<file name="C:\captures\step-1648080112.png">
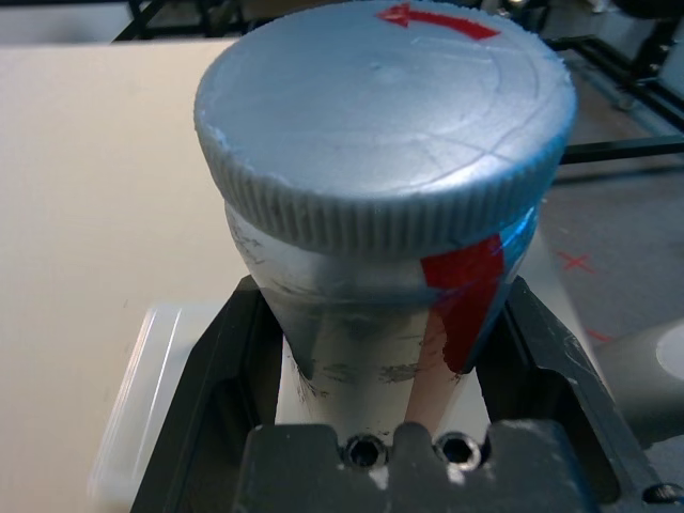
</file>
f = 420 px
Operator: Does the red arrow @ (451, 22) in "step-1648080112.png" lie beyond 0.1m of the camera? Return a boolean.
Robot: false
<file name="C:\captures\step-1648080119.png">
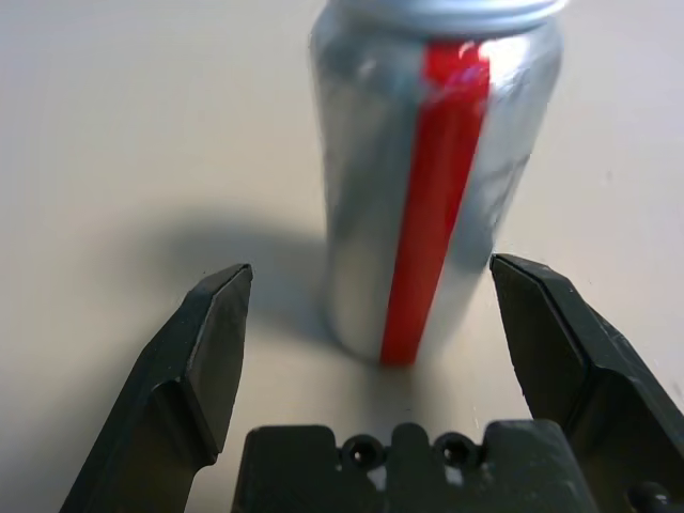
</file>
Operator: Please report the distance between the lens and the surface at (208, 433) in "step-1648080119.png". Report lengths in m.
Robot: 0.083m
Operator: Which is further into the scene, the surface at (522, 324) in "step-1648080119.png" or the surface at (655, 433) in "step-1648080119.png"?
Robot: the surface at (522, 324) in "step-1648080119.png"
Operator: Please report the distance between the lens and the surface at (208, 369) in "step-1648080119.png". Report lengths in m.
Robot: 0.086m
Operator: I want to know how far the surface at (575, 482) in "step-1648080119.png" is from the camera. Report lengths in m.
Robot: 0.056m
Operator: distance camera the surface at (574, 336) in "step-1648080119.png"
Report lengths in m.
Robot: 0.080m
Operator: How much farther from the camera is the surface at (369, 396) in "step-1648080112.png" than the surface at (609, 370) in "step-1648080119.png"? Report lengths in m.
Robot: 0.021m
